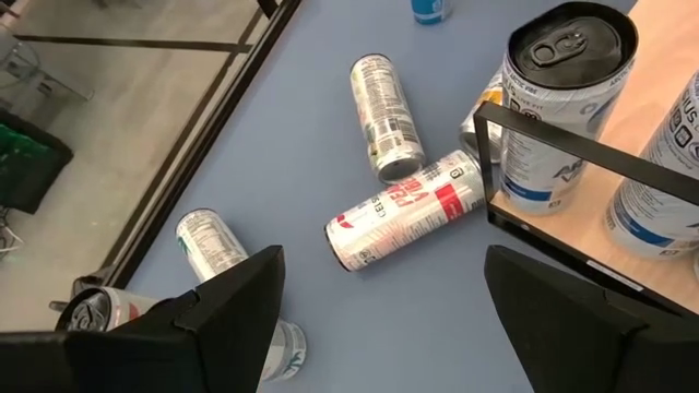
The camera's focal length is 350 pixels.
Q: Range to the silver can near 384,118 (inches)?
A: 14.7 inches
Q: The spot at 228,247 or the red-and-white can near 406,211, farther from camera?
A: the spot at 228,247
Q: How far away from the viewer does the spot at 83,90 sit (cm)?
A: 261.8 centimetres
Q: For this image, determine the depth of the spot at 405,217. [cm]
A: 32.4 centimetres
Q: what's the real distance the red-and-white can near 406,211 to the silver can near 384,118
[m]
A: 0.110 metres
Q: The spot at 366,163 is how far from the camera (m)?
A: 0.423 metres
